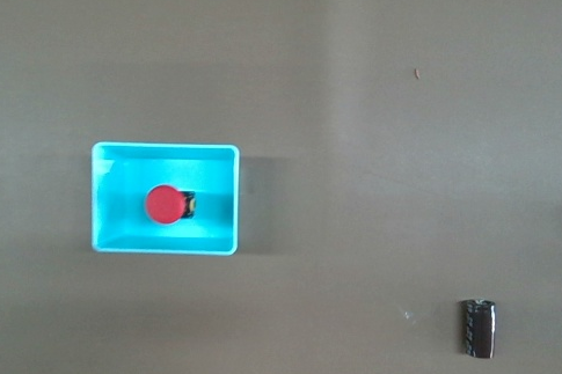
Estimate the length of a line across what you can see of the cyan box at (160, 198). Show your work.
Real size ≈ 15.6 cm
Endpoints: (92, 197), (238, 200)
Size in pixels = √((238 − 92)² + (200 − 197)²) = 146 px
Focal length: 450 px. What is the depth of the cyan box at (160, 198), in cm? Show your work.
Depth = focal length × real size / size in pixels = 450 × 15.6 / 146 = 48.1 cm
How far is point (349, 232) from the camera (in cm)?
51.4
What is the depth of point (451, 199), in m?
0.511
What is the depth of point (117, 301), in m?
0.521
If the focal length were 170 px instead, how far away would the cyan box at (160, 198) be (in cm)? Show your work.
Depth = focal length × real size / size in pixels = 170 × 15.6 / 146 = 18.2 cm
